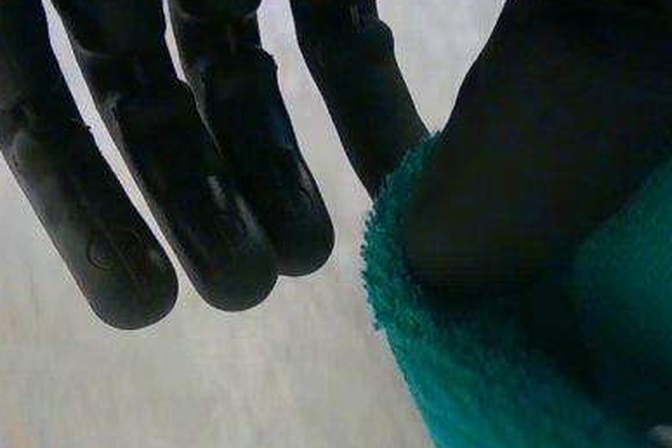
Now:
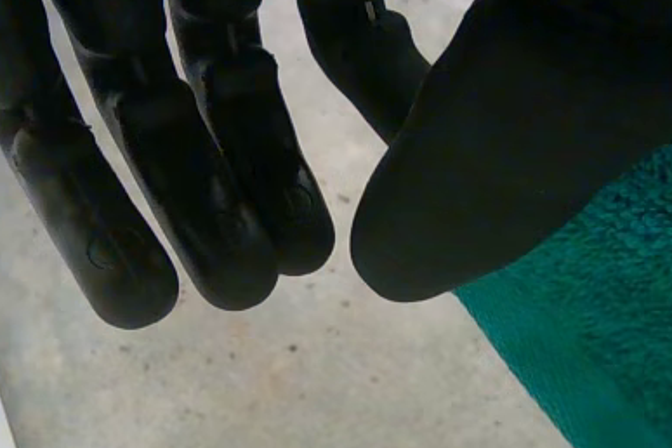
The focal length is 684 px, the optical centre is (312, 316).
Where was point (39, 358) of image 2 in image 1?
out of view
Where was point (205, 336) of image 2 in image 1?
out of view
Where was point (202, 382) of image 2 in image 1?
out of view
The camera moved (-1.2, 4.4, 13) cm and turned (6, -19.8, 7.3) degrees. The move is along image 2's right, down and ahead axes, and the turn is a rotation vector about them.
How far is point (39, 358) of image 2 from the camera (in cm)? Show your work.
In image 1: out of view, so can't triangulate
Estimated depth ≈ 73.1 cm
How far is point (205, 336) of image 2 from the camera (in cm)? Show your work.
In image 1: out of view, so can't triangulate
Estimated depth ≈ 68.5 cm
